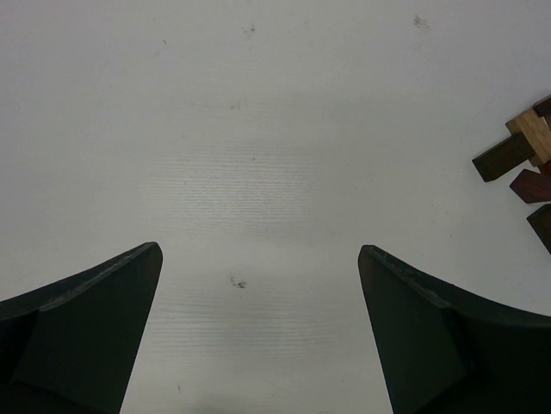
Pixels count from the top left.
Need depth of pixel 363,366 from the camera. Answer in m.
0.345 m, roughly.
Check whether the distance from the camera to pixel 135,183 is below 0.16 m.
No
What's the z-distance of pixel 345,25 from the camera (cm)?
Its depth is about 37.4 cm.
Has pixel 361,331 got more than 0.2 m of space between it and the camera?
Yes
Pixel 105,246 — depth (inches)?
Around 13.2 in.
